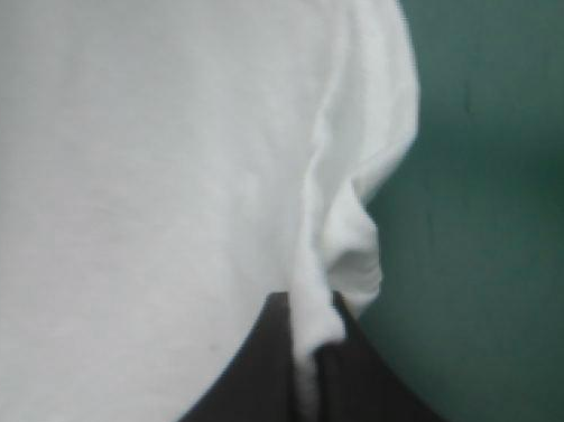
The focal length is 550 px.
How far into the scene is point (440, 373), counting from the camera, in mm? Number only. 283
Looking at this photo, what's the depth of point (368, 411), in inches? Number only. 2.9
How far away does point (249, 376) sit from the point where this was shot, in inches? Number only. 3.3
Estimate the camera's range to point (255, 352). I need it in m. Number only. 0.092
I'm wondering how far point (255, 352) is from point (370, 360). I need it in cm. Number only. 1.9
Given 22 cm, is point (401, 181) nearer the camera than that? No.
